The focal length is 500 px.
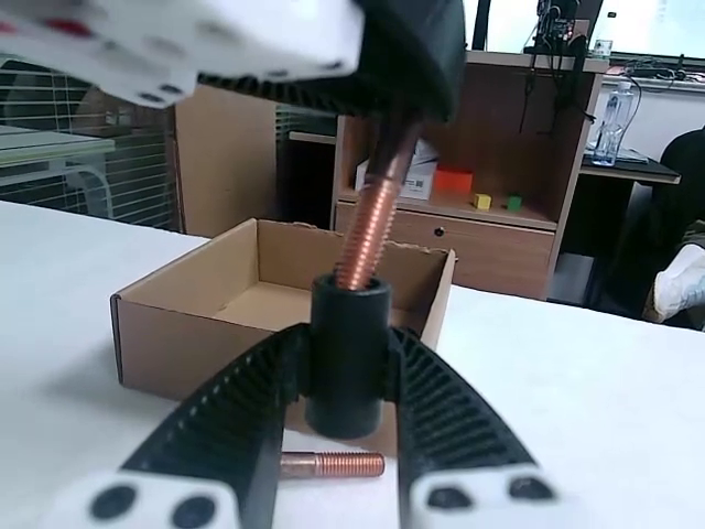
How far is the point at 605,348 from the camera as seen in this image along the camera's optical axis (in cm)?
35.6

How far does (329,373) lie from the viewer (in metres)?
0.125

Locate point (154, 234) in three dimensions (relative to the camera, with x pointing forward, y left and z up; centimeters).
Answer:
(49.4, 20.6, 3.1)

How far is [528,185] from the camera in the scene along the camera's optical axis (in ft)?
4.316

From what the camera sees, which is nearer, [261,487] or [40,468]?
[261,487]

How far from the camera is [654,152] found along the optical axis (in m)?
1.601

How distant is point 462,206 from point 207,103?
0.636 metres

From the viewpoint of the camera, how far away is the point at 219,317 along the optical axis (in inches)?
13.46

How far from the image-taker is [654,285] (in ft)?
3.820

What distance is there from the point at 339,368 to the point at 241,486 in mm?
46

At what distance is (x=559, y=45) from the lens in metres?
0.970

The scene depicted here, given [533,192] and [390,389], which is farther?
[533,192]

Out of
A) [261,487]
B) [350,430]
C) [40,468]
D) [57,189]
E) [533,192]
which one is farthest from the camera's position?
[533,192]

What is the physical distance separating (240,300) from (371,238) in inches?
10.44

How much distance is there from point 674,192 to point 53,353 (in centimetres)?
163.8

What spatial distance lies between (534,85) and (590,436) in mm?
1144

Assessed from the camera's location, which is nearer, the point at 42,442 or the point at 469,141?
the point at 42,442

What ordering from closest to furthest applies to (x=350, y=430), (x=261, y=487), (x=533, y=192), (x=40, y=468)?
(x=261, y=487), (x=350, y=430), (x=40, y=468), (x=533, y=192)

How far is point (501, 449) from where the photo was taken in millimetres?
87

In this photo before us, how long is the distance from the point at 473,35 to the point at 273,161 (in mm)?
670

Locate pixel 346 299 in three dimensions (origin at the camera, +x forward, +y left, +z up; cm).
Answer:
(11.9, 0.4, -0.8)

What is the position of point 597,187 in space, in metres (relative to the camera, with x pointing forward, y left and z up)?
(1.635, -0.772, 0.253)

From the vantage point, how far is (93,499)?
0.073 metres
